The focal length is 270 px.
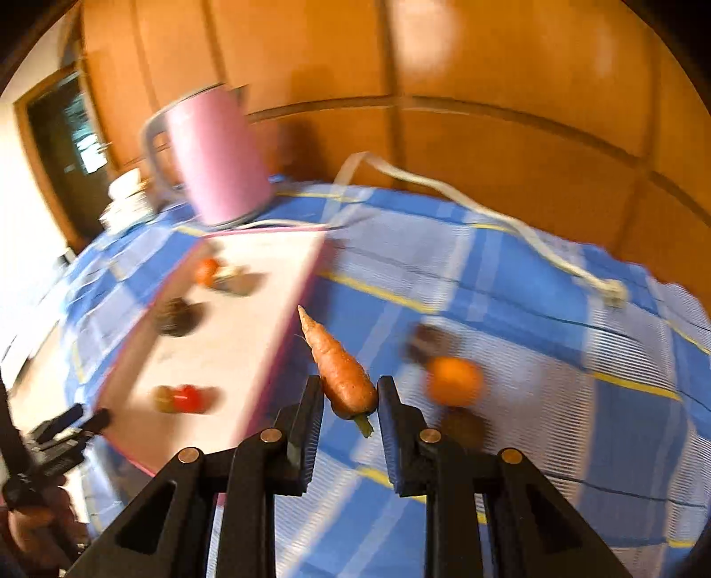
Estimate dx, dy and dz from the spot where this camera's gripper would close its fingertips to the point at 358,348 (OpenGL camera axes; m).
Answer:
(0.006, 0.003, -0.106)

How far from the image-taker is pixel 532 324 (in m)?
0.225

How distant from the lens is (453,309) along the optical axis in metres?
0.250

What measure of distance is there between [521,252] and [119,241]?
89.0 centimetres

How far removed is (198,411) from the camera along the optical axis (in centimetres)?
19.6

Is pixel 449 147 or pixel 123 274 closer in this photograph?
pixel 449 147

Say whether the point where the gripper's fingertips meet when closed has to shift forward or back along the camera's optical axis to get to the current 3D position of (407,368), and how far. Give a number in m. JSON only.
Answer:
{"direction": "forward", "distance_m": 0.088}

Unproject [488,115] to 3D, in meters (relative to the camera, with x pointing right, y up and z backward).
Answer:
(0.187, 0.263, -0.265)

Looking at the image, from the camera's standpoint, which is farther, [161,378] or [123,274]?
[123,274]

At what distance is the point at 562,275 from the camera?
0.232m

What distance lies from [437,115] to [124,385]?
52.6 centimetres

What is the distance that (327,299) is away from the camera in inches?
10.86

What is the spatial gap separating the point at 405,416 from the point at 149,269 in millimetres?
486

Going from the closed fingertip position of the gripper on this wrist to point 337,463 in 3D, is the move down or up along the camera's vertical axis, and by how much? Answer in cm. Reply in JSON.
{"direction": "down", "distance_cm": 7.2}

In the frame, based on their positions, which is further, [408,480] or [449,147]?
[449,147]

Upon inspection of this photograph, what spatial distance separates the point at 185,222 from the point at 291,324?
16.21 inches

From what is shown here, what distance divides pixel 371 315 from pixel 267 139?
0.455 metres

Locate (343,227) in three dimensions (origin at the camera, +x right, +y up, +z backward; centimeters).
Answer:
(-0.9, 10.9, -35.4)

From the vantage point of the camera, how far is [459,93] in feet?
0.851

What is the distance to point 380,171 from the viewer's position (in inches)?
16.37

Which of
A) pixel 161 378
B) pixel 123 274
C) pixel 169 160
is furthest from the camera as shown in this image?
pixel 169 160

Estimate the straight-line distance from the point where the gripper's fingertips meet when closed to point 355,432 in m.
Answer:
0.078

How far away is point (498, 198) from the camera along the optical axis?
13.50 inches

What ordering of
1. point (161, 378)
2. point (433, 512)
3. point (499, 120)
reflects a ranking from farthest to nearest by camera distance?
point (499, 120) → point (161, 378) → point (433, 512)

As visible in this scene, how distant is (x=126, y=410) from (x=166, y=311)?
0.392ft

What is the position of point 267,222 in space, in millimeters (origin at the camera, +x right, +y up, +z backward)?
(-123, 131, -381)

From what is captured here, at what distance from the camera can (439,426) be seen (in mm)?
180
